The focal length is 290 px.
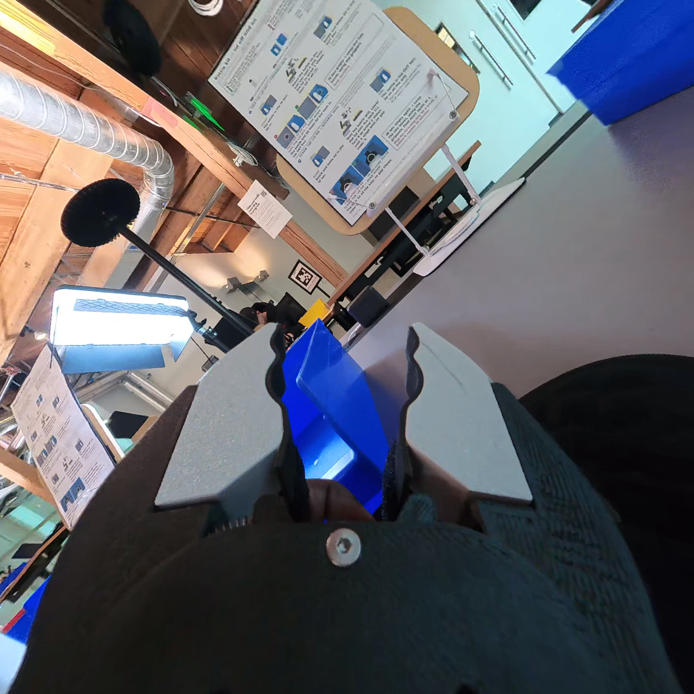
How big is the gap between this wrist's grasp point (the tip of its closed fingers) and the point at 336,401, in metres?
0.069

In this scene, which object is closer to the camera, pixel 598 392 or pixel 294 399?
pixel 598 392

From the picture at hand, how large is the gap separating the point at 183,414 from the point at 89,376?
644.2cm

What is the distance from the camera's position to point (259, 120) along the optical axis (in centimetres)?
57.1

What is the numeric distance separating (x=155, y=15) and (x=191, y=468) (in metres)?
3.778

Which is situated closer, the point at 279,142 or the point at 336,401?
the point at 336,401

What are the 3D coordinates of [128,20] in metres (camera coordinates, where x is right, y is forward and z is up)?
(-1.477, 1.968, 2.207)

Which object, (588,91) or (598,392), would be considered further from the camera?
(588,91)

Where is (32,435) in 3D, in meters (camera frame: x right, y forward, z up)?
(-0.926, 0.857, -0.259)

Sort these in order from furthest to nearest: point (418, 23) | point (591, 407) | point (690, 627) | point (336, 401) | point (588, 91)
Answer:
1. point (418, 23)
2. point (588, 91)
3. point (336, 401)
4. point (591, 407)
5. point (690, 627)

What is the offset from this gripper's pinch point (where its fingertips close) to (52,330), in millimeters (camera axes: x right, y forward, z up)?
(-696, 546, 28)

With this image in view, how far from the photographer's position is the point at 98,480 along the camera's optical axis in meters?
0.759

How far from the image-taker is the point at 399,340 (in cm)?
40.9

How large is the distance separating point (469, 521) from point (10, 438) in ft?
21.133

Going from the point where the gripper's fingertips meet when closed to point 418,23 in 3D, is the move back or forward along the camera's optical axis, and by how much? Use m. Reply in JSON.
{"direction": "forward", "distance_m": 0.347}

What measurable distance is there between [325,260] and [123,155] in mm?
1762

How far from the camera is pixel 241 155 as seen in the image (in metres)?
3.664

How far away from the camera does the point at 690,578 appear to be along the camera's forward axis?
0.222ft

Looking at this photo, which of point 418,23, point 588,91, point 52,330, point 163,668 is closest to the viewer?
point 163,668

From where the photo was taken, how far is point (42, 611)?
4.6 cm

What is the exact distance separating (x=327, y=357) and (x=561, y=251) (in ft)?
0.724

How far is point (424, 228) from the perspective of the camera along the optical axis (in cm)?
174.9

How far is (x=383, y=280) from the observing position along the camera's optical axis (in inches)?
181.26

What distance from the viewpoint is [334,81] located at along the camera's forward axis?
52.7 cm

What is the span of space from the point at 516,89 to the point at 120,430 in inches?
234.59

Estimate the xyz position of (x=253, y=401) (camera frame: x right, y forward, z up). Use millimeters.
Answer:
(-27, 84, -16)

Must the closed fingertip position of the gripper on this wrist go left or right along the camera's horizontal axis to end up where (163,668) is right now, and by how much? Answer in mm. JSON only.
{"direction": "left", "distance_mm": 23}
